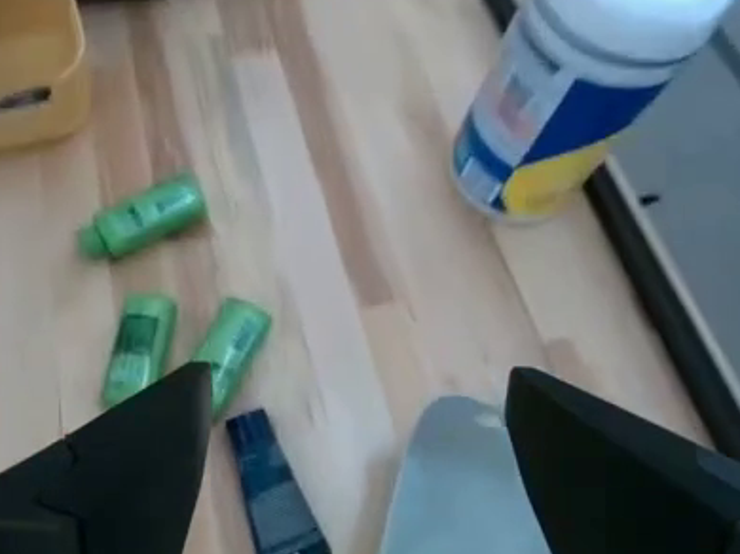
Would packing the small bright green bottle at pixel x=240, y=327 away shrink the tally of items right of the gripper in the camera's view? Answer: no
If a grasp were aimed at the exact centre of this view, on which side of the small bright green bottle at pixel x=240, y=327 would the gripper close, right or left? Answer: right
